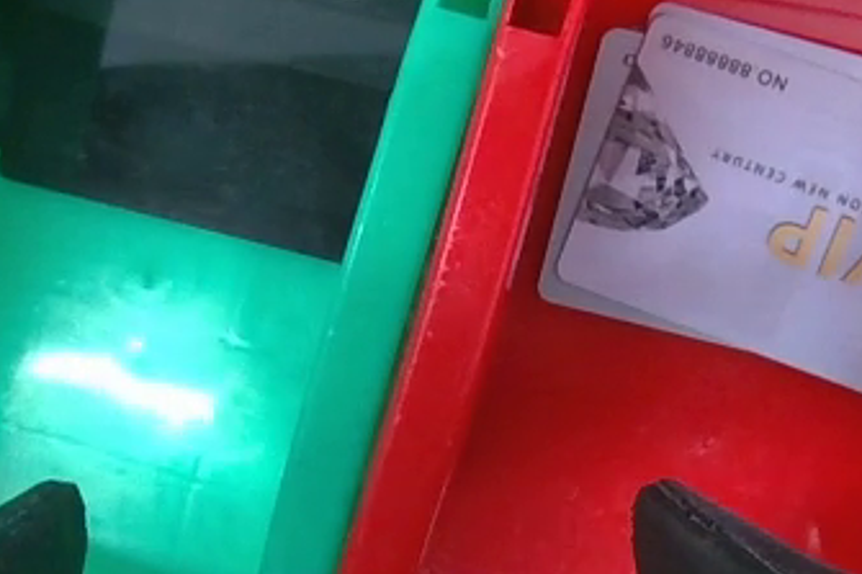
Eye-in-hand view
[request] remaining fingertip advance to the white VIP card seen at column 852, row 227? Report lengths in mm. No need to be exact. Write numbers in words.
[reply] sixty-five millimetres
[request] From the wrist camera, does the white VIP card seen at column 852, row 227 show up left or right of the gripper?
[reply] right
